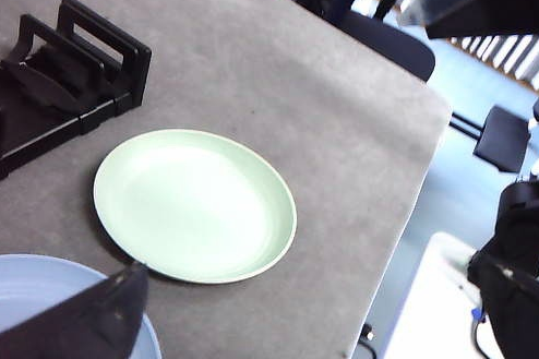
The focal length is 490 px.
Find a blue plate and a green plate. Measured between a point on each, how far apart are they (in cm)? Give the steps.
Blue plate: pixel (23, 296), depth ≈ 38.1 cm
Green plate: pixel (194, 204), depth ≈ 51.6 cm
Gap in the image plane ≈ 11.6 cm
Depth gap = 51.6 − 38.1 = 13.5 cm
Total distance = √(gap in the image plane² + depth gap²) = √(11.6² + 13.5²) = 17.8 cm
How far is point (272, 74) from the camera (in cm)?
75.4
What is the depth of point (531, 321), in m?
0.107
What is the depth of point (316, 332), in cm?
46.9
